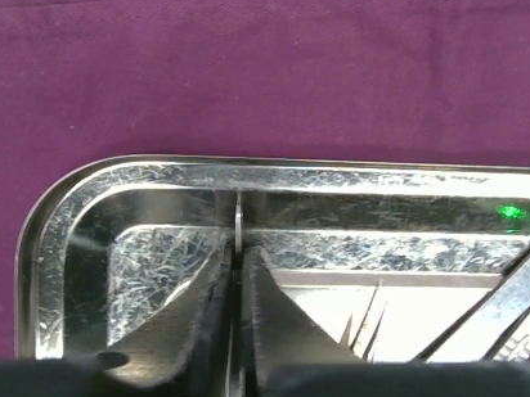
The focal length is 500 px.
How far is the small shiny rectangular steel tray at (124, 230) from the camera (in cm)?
15.2
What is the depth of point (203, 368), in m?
0.067
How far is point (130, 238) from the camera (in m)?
0.146
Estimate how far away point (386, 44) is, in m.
0.145
